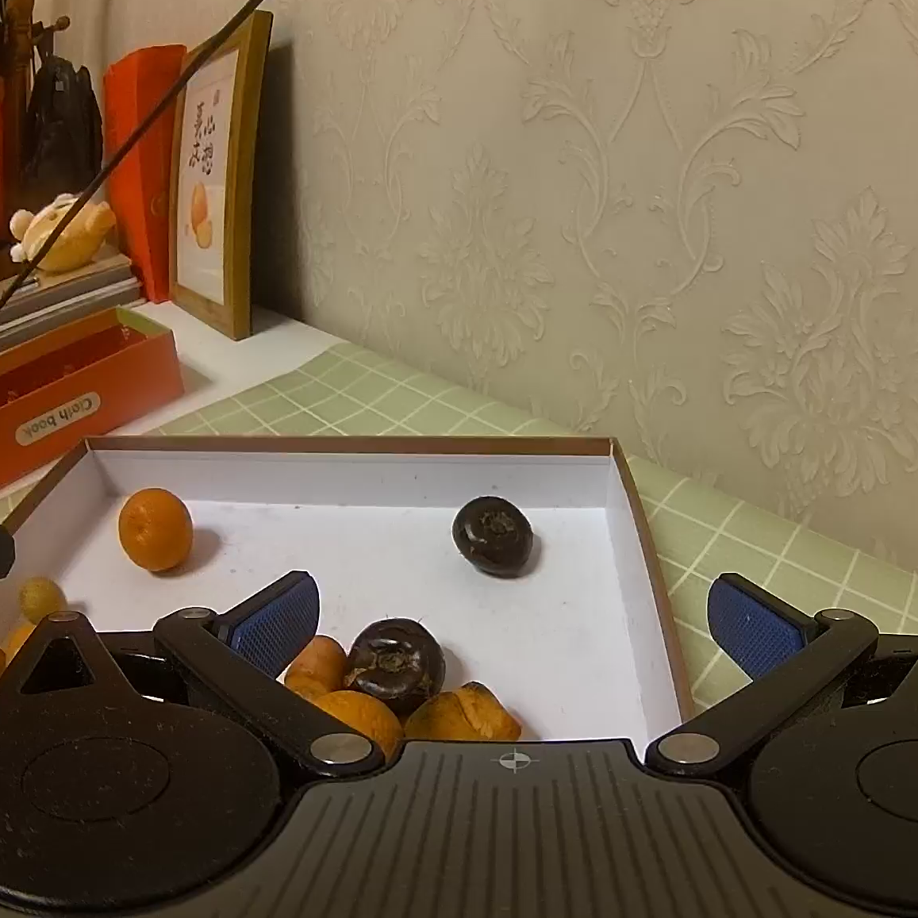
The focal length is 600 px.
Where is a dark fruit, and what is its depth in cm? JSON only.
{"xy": [491, 532], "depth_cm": 27.7}
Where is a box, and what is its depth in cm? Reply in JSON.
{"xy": [15, 411], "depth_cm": 33.4}
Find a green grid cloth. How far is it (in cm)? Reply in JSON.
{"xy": [350, 389], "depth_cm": 46.2}
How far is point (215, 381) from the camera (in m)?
0.490
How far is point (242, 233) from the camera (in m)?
0.537
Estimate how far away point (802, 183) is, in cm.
26.3
